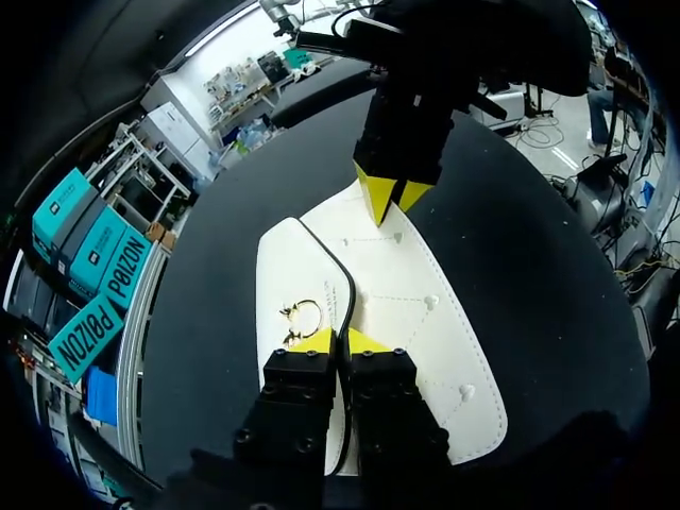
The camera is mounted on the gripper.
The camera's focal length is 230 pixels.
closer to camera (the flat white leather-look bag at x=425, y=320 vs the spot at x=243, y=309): The flat white leather-look bag at x=425, y=320
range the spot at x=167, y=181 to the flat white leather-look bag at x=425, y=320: 398.6 cm
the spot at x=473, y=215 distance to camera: 17.2 cm
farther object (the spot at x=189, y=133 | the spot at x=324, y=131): The spot at x=189, y=133
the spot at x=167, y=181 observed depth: 268.3 cm
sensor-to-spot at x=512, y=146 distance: 18.8 cm
